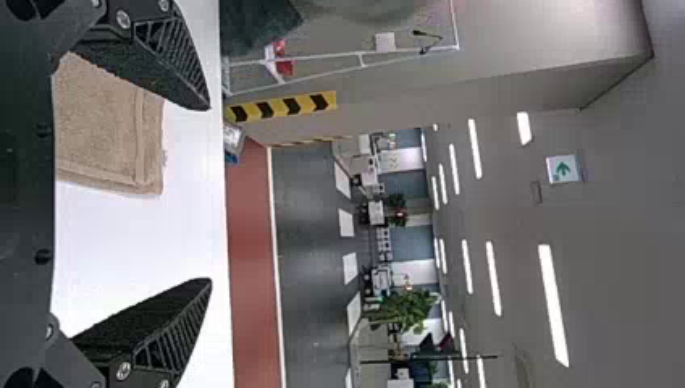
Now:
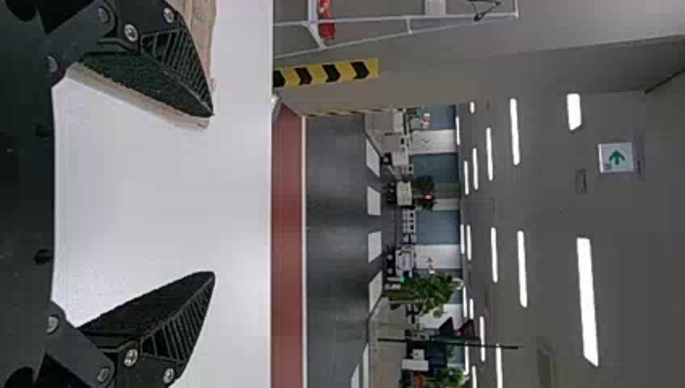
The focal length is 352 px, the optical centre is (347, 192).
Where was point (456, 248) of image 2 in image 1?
[431, 262]
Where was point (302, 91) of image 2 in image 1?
[265, 124]
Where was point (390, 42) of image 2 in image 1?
[346, 75]
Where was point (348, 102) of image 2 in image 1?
[310, 132]
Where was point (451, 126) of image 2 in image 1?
[417, 144]
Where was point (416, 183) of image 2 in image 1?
[387, 201]
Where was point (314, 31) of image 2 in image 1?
[272, 69]
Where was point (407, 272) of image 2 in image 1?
[385, 290]
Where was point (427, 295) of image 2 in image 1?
[406, 312]
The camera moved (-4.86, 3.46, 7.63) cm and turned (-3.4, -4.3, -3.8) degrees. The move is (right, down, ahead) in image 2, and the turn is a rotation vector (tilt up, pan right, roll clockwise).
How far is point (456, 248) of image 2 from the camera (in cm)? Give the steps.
Match in image 1: (431, 262)
Lens distortion: small
With the camera's turn undone = (431, 262) rotated by (3.4, 4.3, 3.8) degrees = (454, 248)
Parallax in x = 454 − 456 = -2 px, too small to triangulate
Depth ≈ 1102.6 cm
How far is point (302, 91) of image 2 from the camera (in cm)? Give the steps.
Match in image 1: (265, 124)
Lens distortion: small
With the camera's turn undone = (265, 124) rotated by (3.4, 4.3, 3.8) degrees = (297, 99)
Parallax in y = 99 − 91 = 8 px, too small to triangulate
Depth ≈ 249.4 cm
